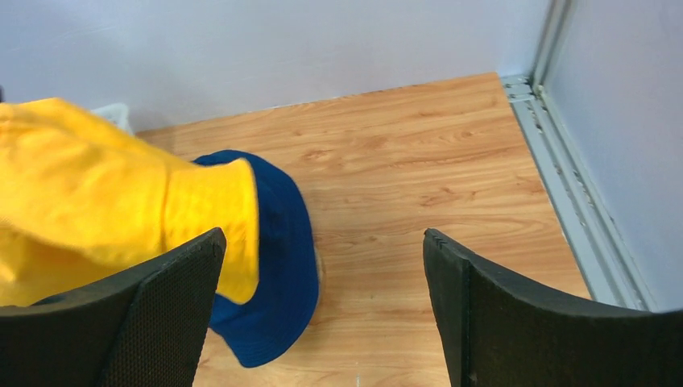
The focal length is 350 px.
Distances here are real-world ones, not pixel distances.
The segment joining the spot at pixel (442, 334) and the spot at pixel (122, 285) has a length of 10 centimetres.
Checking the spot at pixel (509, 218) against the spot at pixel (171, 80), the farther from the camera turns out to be the spot at pixel (171, 80).
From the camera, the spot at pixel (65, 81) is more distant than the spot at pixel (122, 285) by 60 centimetres.
